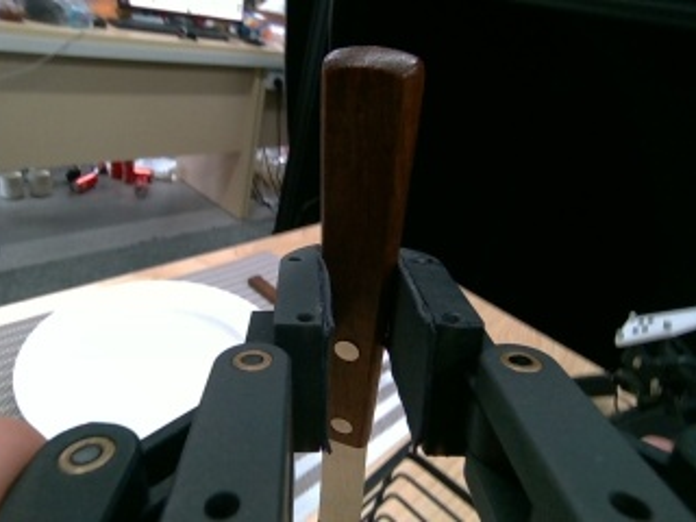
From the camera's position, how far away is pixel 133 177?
225.0 centimetres

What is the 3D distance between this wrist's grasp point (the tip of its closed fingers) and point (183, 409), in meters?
0.305

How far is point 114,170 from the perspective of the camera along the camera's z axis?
7.376ft

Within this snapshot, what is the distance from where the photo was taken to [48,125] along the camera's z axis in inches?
56.09

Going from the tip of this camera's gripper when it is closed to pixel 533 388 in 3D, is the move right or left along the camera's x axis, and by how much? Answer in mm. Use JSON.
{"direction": "right", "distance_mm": 24}

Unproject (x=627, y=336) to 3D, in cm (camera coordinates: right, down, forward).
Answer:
(22.7, 6.1, 40.0)

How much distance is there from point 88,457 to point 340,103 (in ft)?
0.211

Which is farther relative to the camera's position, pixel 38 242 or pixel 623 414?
pixel 38 242

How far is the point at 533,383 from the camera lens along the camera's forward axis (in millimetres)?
67

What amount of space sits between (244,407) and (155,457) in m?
0.016

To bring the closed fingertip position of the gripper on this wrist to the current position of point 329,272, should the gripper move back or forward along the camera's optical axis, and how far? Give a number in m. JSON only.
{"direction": "back", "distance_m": 0.018}

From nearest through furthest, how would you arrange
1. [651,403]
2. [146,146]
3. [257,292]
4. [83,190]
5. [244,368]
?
[244,368]
[651,403]
[257,292]
[146,146]
[83,190]

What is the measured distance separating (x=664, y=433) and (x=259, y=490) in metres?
0.426

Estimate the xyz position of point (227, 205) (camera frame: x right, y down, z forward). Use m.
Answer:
(-0.581, -0.266, 2.228)

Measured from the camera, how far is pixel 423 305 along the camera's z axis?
8.2 cm

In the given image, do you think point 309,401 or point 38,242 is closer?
point 309,401

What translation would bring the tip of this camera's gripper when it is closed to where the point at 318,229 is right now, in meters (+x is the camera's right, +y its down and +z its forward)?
(-0.048, -0.056, 0.611)

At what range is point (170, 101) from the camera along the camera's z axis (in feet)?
5.477

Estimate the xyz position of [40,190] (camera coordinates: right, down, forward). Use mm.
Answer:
(-1356, -312, 1978)

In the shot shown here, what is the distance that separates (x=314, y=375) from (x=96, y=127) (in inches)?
68.87

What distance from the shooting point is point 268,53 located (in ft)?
6.001

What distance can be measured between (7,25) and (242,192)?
3.483 feet

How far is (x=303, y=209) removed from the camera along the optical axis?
1.755 meters

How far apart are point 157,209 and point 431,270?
2.183 meters

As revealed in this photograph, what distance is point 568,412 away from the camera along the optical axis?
0.204 feet

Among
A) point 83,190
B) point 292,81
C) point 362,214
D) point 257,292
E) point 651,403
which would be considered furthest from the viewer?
point 83,190

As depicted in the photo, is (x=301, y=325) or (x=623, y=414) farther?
(x=623, y=414)
